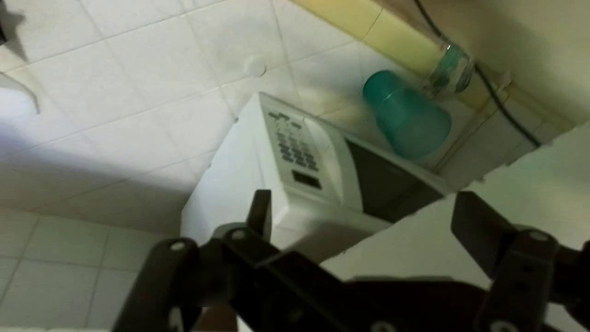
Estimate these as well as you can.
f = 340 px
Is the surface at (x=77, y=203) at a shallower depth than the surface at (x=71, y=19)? No.
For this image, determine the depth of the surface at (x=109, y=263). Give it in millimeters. 585 mm.
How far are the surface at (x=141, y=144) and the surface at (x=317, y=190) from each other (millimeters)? 321 mm.
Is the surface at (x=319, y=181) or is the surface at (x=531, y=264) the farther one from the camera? The surface at (x=319, y=181).
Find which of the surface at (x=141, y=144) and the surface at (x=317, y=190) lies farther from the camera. The surface at (x=141, y=144).
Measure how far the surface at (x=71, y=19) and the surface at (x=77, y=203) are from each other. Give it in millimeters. 320 mm.
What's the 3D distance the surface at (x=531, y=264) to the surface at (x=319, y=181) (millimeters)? 306 mm.
